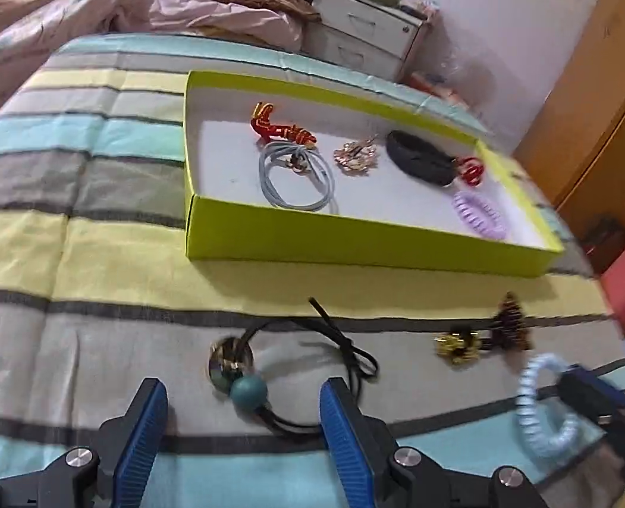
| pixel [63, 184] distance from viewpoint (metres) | 0.153 |
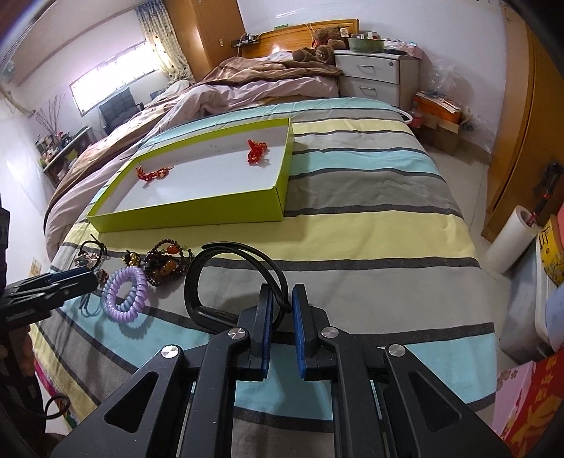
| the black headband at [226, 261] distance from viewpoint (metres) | 0.163 |
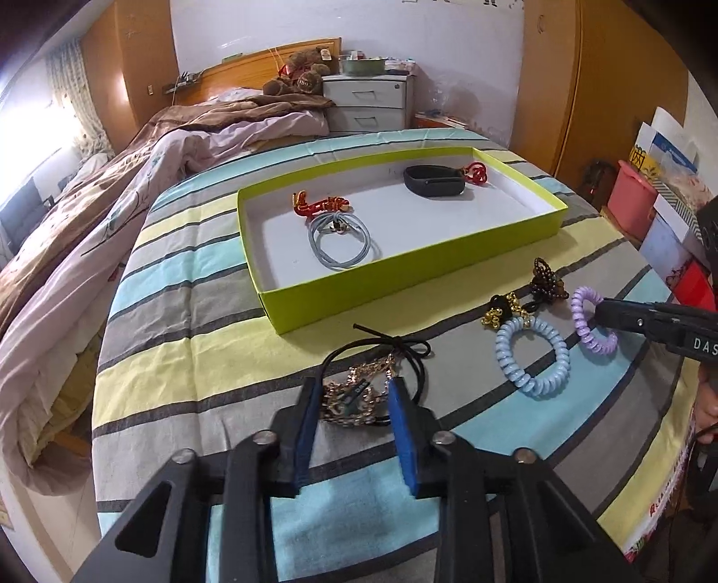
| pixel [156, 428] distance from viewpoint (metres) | 0.115 |
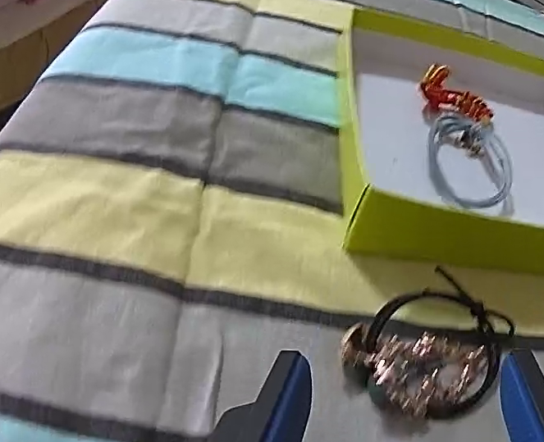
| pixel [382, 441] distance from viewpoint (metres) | 0.148 |
